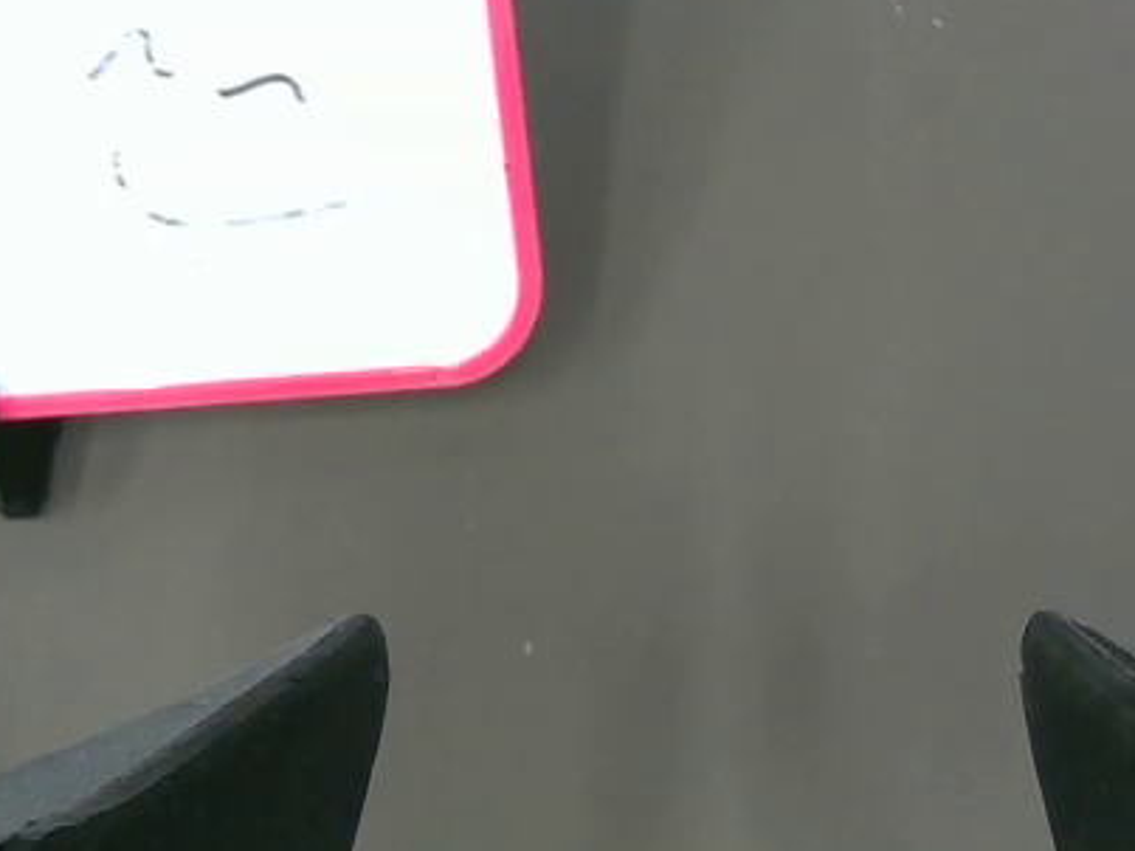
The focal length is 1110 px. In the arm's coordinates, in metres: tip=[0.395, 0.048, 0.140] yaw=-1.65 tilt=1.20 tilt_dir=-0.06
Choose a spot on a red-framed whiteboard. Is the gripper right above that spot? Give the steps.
Red-framed whiteboard: pixel (181, 119)
Going straight down, the gripper lands at: (727, 736)
Gap right in the picture ≈ -0.120 m
Gap up in the picture ≈ 0.126 m
Picture right, in the arm's axes = (cos(yaw), sin(yaw)) = (cos(-1.65), sin(-1.65)) = (-0.079, -0.997)
Picture up, in the arm's axes = (-sin(yaw), cos(yaw)) = (0.997, -0.079)
Move = gap right × picture right + gap up × picture up = -0.120 × (-0.079, -0.997) + 0.126 × (0.997, -0.079) = (0.135, 0.110) m
Goal = tip + move = (0.395, 0.048) + (0.135, 0.110) = (0.530, 0.158) m
Distance to move = √(0.135² + 0.110²) = 0.174 m
Lined up (within 0.02 m)? 0.174 ≥ 0.02, so no
